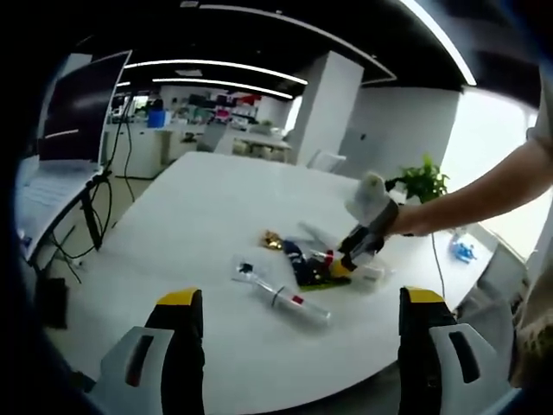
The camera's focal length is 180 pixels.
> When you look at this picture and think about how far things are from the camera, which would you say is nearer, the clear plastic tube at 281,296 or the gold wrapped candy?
the clear plastic tube
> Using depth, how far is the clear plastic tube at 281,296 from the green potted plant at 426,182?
106.2 cm
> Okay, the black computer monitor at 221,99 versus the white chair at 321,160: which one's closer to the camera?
the white chair
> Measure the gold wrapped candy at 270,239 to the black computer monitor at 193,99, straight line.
581.5 cm
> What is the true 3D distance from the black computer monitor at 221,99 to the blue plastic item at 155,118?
283.8 cm
